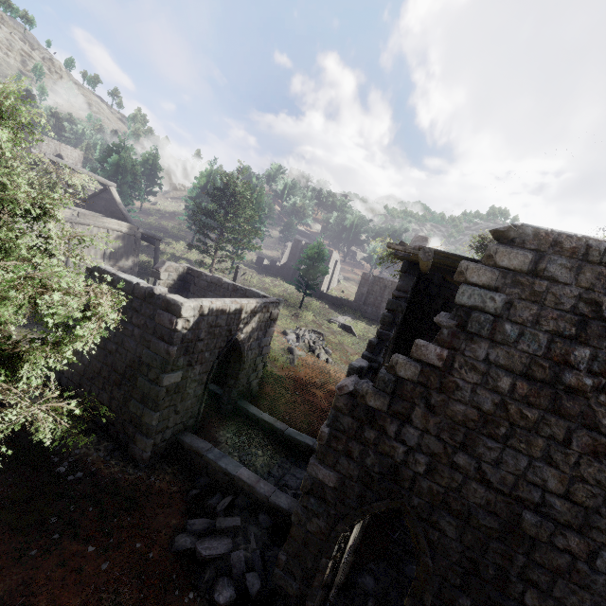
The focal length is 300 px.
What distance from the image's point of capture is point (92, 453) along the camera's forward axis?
880 centimetres

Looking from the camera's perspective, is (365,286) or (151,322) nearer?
(151,322)

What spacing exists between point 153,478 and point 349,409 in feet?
21.7

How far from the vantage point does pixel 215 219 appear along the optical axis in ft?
77.7

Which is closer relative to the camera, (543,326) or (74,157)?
(543,326)

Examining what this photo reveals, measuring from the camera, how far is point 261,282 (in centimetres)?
3769

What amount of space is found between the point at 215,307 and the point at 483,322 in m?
7.32

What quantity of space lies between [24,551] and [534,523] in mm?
9696

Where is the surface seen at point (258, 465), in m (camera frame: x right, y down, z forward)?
(-1.57, 5.67, 10.57)

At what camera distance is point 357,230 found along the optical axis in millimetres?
79125

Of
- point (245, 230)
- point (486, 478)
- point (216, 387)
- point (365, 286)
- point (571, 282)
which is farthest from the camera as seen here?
point (365, 286)

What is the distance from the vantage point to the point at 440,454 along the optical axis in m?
5.71

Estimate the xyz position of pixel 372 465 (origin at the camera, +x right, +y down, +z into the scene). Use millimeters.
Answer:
(1433, 3343, 6238)

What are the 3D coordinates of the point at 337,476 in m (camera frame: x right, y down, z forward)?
(0.75, 3.75, 6.55)

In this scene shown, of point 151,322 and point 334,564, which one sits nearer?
point 334,564

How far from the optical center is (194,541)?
25.1ft

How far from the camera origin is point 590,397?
4820mm

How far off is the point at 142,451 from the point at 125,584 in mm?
3220

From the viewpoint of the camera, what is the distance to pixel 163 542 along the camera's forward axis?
7488 mm

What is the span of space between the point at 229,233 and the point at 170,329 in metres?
19.4

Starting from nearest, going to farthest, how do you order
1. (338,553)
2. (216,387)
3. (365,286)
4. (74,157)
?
(338,553) < (216,387) < (365,286) < (74,157)

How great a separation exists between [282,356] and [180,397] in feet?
34.0

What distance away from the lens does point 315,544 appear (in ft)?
22.3
